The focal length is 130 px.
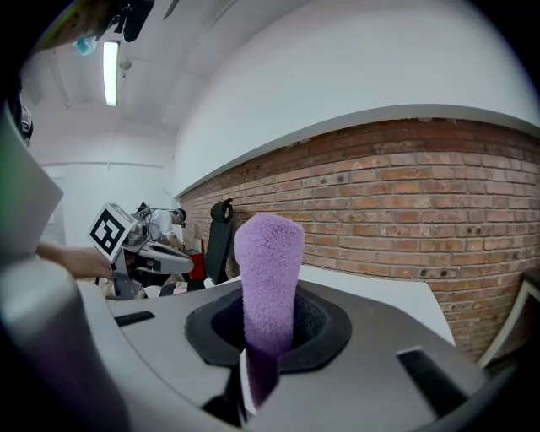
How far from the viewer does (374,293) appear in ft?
1.160

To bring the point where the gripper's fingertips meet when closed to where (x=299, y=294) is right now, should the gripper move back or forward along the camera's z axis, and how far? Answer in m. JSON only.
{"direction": "back", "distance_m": 0.039}

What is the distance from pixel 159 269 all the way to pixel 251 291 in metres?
0.214

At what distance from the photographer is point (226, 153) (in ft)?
2.933

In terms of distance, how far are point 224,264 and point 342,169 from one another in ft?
2.824

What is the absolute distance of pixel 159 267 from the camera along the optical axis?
0.542 feet

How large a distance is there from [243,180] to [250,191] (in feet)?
0.403

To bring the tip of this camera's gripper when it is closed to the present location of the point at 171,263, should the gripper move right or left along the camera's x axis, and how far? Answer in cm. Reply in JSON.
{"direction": "left", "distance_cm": 16.7}

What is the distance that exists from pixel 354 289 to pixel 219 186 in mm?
1349

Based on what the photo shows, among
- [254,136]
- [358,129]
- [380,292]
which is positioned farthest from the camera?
[254,136]

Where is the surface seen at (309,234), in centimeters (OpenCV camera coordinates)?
(19.7, 10.8, 66.0)

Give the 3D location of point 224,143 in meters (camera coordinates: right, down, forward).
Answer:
(-0.388, -0.571, 0.912)

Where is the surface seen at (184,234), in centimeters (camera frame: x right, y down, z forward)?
(-186.5, 41.0, 238.0)

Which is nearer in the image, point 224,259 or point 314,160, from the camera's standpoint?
point 314,160

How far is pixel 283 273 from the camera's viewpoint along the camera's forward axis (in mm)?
67

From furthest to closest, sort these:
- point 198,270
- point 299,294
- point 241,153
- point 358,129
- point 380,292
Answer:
point 198,270, point 241,153, point 358,129, point 380,292, point 299,294

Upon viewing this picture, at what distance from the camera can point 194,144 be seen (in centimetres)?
140.6

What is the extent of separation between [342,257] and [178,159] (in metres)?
2.954

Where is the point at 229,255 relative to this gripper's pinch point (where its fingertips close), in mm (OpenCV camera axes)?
(-405, 341, 1070)

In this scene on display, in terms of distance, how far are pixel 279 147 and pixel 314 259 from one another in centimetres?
66.1

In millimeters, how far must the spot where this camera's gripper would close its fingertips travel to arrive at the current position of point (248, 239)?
49

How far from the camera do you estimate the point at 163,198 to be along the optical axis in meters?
2.372

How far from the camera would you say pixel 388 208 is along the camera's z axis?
420 mm

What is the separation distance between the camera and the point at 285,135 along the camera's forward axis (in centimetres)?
56.5

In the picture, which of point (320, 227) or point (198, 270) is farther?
point (198, 270)

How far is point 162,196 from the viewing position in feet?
7.732

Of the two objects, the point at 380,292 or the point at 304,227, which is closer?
the point at 380,292
